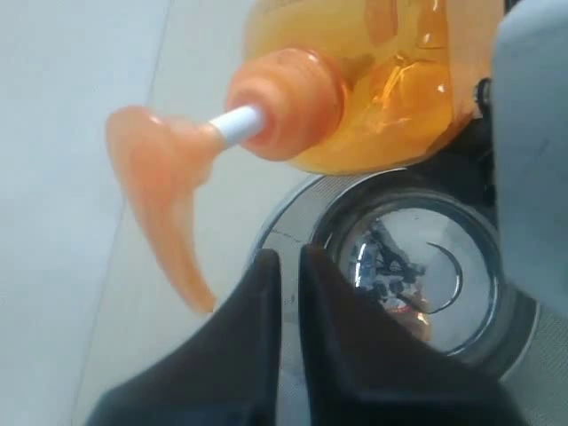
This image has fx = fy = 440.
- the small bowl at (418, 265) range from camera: 290 mm.
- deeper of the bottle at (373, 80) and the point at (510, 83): The bottle at (373, 80).
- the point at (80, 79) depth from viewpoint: 401 mm.
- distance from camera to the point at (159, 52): 483 mm.
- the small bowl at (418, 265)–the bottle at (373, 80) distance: 173 mm.
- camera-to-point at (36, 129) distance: 378 mm.
